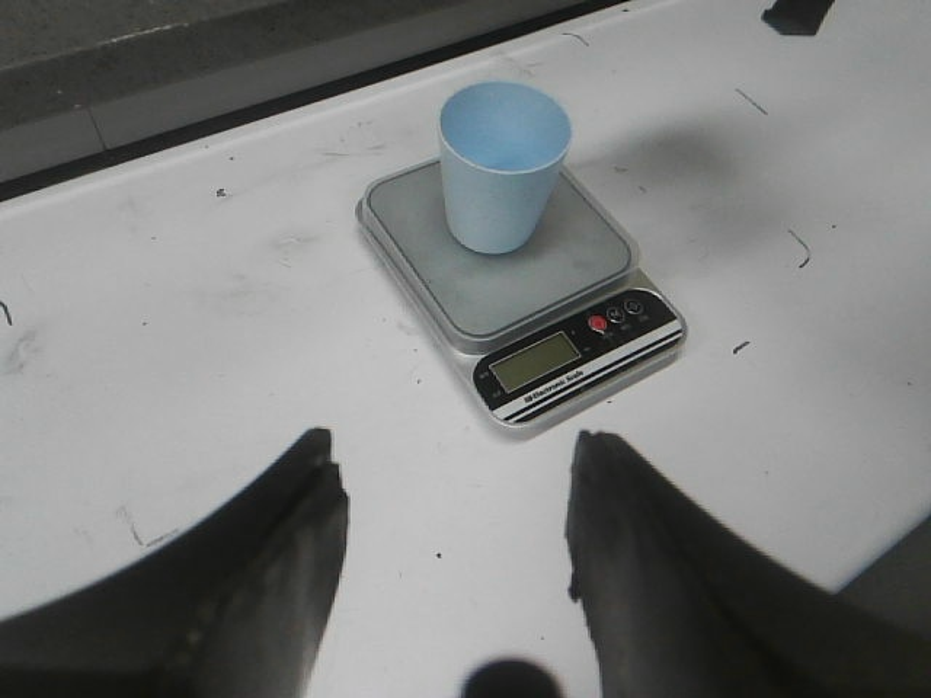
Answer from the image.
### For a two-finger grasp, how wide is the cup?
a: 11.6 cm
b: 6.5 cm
b

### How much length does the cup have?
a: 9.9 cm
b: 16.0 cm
a

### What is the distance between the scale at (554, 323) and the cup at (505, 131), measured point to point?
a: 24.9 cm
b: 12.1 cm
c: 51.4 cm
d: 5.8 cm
b

